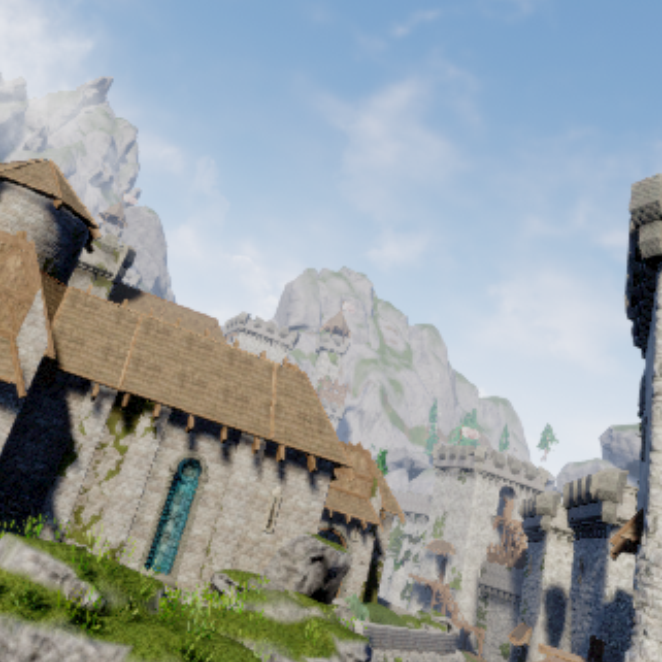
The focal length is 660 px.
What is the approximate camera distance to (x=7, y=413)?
19.8 meters

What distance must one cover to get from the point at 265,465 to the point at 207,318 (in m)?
47.5

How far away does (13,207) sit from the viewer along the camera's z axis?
2350cm

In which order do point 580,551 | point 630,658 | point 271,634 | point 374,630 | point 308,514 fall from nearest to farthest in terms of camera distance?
point 271,634 < point 630,658 < point 308,514 < point 374,630 < point 580,551

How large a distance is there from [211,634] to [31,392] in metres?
10.5

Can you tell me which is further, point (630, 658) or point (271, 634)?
point (630, 658)

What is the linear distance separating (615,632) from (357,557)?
1604 cm

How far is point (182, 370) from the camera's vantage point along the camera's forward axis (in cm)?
2570

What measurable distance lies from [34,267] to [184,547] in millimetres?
11079

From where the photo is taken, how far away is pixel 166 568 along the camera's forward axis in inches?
967

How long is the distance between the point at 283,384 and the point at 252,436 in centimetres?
307

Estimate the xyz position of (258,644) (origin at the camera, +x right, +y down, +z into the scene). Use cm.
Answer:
(-202, 793, 1897)

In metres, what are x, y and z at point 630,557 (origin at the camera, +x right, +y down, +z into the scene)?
(18.90, 13.88, 47.45)

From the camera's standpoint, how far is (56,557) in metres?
15.8

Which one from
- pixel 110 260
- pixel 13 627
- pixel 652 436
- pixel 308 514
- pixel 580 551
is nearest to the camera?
pixel 13 627

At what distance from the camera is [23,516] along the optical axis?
22302 millimetres

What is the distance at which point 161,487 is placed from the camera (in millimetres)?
24498

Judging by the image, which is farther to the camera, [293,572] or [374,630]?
[374,630]

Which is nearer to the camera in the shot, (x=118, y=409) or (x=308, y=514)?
(x=118, y=409)

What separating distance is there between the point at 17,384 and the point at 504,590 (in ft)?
245

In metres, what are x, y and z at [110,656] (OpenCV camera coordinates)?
(-4.64, 6.52, 14.77)

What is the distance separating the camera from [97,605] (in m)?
15.5

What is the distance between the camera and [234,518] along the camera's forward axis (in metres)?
25.3
